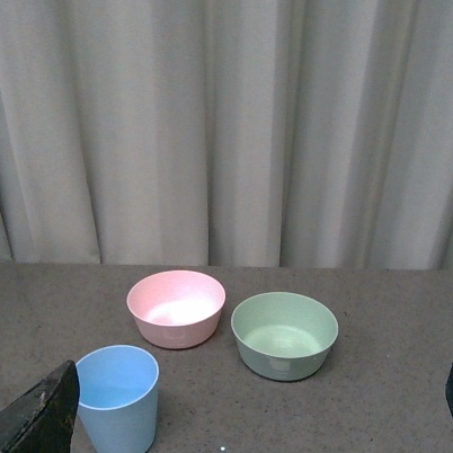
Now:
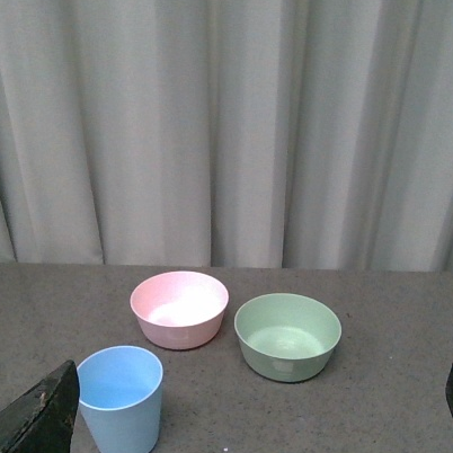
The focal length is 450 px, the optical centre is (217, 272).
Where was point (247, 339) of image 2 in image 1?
[244, 338]
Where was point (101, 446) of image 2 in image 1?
[98, 446]
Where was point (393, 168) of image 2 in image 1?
[390, 166]
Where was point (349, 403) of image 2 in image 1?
[346, 402]
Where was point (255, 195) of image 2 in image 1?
[252, 194]
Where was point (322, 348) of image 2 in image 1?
[319, 347]
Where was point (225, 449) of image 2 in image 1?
[222, 448]
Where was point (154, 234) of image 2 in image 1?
[152, 234]
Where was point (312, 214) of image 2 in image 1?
[309, 213]
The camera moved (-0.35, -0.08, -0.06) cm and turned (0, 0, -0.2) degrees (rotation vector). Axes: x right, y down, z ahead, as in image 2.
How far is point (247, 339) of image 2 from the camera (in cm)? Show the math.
Same point in image 1: (244, 338)
Lens distortion: small
Without the rotation = (244, 338) rotated by (0, 0, 0.2) degrees = (244, 338)
Shift in x = 244 − 247 = -3 px, too small to triangulate
Depth by eye ≈ 53.4 cm
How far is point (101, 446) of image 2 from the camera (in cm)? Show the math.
Same point in image 1: (98, 446)
Lens distortion: small
Without the rotation = (98, 446) rotated by (0, 0, 0.2) degrees = (97, 446)
Shift in x = 97 − 101 = -4 px, too small to triangulate
Depth by eye ≈ 38.7 cm
